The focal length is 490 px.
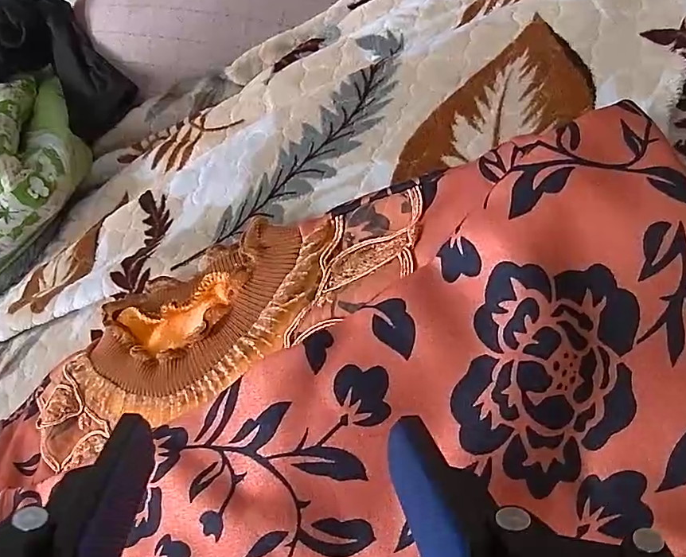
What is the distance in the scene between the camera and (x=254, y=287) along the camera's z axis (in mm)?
256

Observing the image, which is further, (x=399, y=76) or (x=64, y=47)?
(x=64, y=47)

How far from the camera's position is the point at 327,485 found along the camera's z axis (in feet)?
0.528

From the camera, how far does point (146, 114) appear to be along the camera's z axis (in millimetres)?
488

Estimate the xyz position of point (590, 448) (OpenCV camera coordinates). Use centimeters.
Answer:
(8.1, 5.3, 13.6)

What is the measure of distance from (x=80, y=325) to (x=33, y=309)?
2.88 inches

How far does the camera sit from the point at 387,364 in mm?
181

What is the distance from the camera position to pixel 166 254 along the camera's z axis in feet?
1.098

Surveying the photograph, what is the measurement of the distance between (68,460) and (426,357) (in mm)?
230

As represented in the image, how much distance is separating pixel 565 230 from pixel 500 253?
0.086 feet

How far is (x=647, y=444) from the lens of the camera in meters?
0.125

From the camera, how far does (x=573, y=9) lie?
0.890 feet

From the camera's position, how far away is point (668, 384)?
0.419ft

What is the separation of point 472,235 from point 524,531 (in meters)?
0.131

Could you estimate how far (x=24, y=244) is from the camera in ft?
1.545

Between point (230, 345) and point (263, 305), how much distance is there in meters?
0.027

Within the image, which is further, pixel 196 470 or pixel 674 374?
pixel 196 470

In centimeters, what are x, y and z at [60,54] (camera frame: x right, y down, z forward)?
(-33.0, -27.9, 47.5)

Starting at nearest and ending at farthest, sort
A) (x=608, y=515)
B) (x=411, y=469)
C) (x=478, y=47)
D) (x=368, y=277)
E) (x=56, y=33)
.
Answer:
(x=411, y=469) < (x=608, y=515) < (x=368, y=277) < (x=478, y=47) < (x=56, y=33)

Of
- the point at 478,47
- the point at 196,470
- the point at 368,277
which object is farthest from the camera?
the point at 478,47

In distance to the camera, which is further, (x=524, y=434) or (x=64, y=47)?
(x=64, y=47)

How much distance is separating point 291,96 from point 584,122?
258mm

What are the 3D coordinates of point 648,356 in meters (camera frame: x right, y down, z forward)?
(0.101, 0.024, 0.136)
